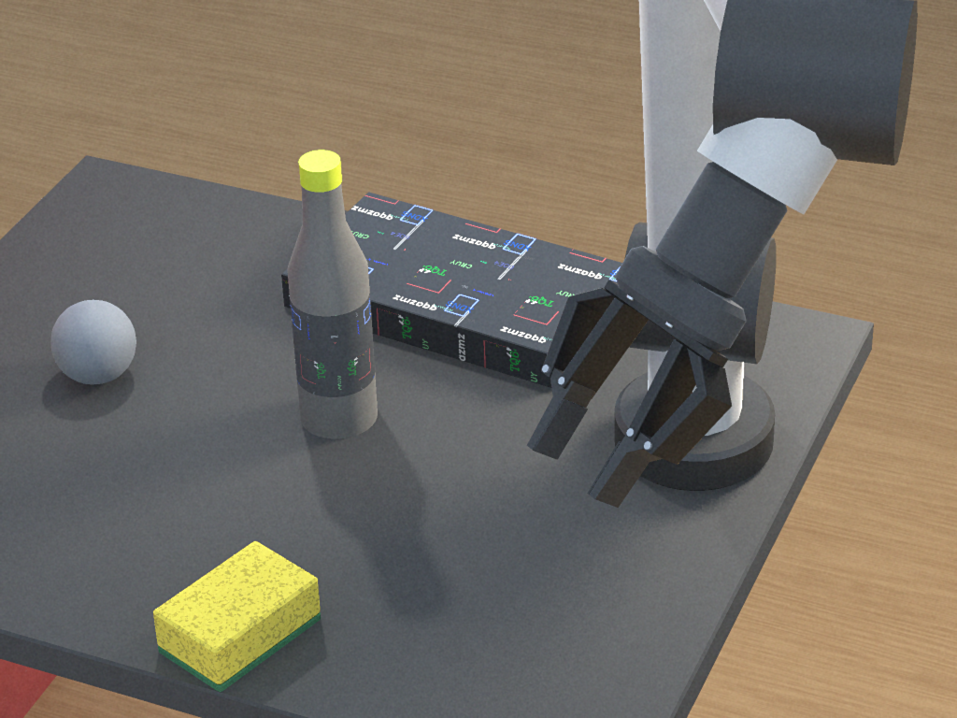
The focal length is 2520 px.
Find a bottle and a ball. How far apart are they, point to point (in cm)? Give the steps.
Bottle: pixel (331, 309), depth ≈ 185.9 cm
Ball: pixel (92, 342), depth ≈ 195.1 cm
Offset across the image ≈ 19.1 cm
Depth offset = 195.1 − 185.9 = 9.2 cm
Distance = √(offset across the image² + depth offset²) = √(19.1² + 9.2²) = 21.2 cm
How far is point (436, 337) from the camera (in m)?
2.01
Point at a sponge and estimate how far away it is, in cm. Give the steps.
Pixel: (237, 615)
Opposite edges: (173, 661), (301, 568)
Size in pixels = √((301 − 173)² + (661 − 568)²) = 158 px
Physical size ≈ 10.8 cm
Distance from the camera = focal length × physical size / size in pixels = 2520 × 10.8 / 158 = 172.3 cm
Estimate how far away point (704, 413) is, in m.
1.38
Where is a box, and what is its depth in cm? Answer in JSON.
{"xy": [467, 285], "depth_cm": 203.3}
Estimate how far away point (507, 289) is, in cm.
202.7
